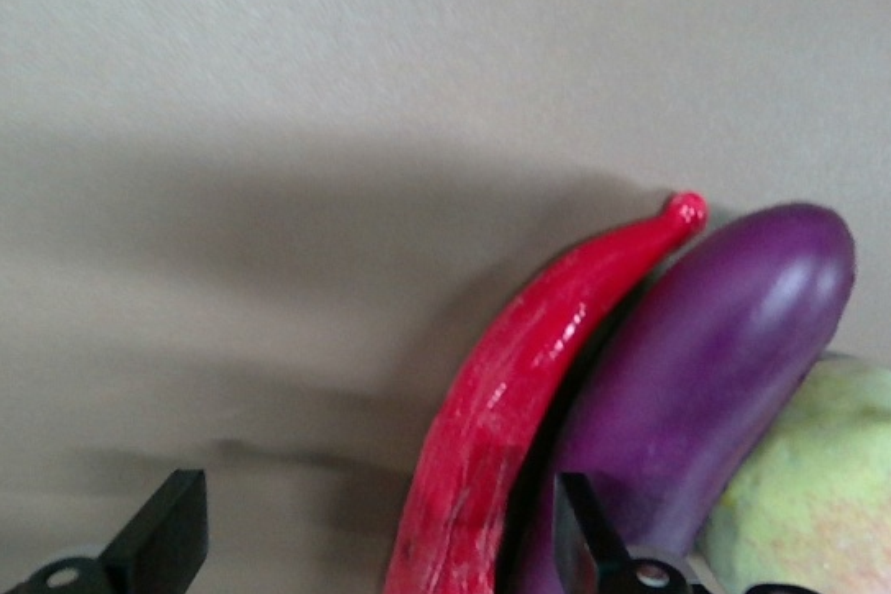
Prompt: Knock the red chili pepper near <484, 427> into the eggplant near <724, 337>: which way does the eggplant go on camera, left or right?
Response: right

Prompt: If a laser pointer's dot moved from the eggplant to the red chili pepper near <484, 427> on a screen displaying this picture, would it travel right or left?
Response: left

